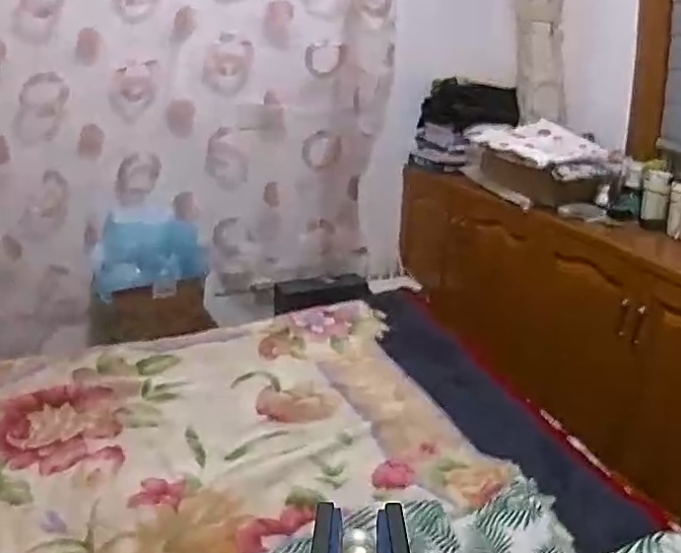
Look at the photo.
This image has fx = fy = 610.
<question>Which is nearer in depth, the surface at (285, 428) or the surface at (498, 296)?</question>
<answer>surface at (285, 428)</answer>
<question>Could you check which is nearer to the camera, the surface at (9, 75) or the surface at (324, 473)?</question>
<answer>surface at (324, 473)</answer>
<question>Could you check which is nearer to the camera, the surface at (426, 266) or the surface at (475, 455)?</question>
<answer>surface at (475, 455)</answer>
<question>What's the camera's distance to the surface at (522, 216)? Answer in cm. Digits only.</question>
<answer>179</answer>
